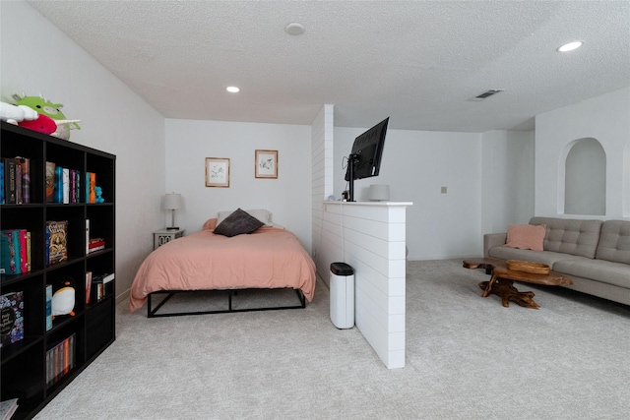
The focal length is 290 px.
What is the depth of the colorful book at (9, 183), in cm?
133.8
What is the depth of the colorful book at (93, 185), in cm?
192.9
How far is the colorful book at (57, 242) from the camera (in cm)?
166.3
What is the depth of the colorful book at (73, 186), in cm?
175.7
